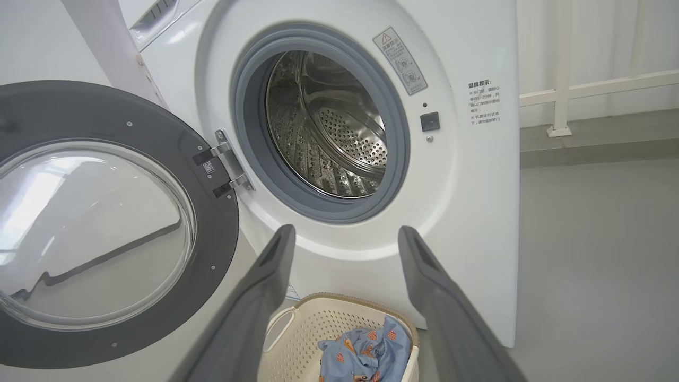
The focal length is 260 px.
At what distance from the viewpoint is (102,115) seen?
1.263 feet

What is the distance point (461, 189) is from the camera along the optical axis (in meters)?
0.339

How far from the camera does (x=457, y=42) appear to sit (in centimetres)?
25.7

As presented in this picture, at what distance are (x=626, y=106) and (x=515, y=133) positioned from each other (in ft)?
3.559

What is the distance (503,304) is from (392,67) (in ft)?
1.313

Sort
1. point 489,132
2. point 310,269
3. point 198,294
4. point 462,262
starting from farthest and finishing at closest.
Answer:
point 310,269
point 198,294
point 462,262
point 489,132

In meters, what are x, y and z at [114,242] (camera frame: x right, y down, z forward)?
(-0.379, 0.088, 0.433)

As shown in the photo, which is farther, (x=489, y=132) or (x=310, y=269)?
(x=310, y=269)

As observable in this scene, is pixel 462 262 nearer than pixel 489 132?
No

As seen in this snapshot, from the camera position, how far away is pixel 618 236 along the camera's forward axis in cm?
60.5

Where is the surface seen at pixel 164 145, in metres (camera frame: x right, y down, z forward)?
(-0.291, -0.076, 0.433)

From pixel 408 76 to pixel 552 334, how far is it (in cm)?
54.3

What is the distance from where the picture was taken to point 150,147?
0.419 meters

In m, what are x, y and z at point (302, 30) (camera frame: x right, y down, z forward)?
(-0.046, -0.208, 0.333)

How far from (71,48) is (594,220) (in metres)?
2.236

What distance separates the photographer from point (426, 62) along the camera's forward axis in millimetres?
294

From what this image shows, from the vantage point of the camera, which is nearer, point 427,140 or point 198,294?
point 427,140

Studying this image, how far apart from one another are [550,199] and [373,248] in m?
0.669

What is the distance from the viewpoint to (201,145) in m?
0.483

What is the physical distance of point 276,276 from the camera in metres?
0.080

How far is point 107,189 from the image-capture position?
1.342 feet

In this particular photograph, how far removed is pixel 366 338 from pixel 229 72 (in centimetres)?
53.1

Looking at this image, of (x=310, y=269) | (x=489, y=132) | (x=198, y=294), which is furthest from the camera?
(x=310, y=269)
